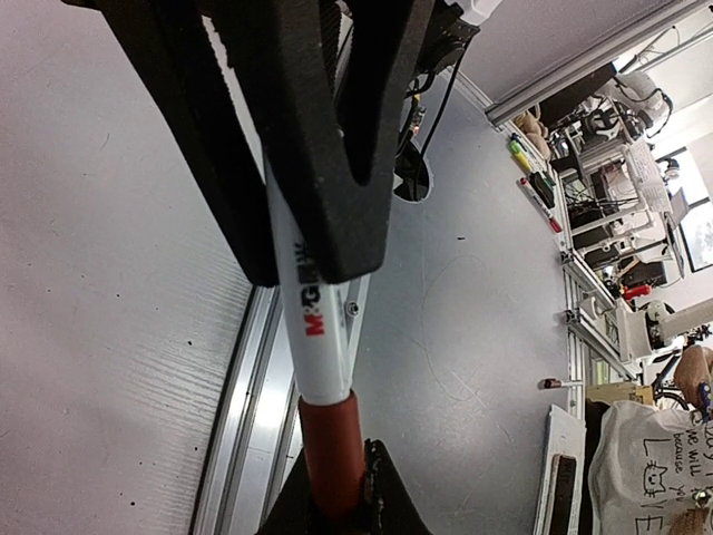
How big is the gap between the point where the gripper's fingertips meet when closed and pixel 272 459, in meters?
0.162

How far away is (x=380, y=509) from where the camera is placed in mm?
62

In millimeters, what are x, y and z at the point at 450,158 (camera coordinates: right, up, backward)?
(137, 134, -477)

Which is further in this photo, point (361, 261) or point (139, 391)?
point (139, 391)

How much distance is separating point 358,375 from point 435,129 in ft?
1.120

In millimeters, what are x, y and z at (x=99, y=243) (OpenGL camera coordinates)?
(-161, 11, -211)

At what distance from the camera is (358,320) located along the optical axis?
0.990 ft

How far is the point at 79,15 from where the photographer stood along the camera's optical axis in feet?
0.765

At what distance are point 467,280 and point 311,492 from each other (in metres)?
0.374

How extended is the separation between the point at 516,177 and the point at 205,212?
527 millimetres

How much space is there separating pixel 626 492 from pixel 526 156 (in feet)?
2.337

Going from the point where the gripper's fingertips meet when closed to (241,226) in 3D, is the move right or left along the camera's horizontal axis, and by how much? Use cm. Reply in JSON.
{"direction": "left", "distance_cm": 1.7}

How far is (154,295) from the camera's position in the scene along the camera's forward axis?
0.225 meters

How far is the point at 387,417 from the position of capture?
28.9 cm

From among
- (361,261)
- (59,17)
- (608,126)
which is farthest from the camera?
(608,126)

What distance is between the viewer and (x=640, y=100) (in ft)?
4.349

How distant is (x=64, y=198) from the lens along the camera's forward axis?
202mm

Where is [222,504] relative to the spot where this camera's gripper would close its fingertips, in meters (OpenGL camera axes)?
(-0.079, -0.102, -0.103)

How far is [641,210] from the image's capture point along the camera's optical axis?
1205mm

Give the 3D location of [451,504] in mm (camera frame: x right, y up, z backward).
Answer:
(99, -231, -300)

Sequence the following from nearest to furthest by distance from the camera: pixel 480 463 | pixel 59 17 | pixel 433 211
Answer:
pixel 59 17
pixel 480 463
pixel 433 211

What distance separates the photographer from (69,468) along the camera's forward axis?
157 mm

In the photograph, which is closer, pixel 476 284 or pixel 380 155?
pixel 380 155

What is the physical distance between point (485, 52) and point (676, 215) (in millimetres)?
2157

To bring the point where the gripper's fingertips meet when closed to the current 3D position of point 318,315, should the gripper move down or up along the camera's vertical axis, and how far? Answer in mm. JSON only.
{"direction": "up", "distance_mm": 43}

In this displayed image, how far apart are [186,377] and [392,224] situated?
0.233 metres

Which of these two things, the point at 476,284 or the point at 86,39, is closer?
the point at 86,39
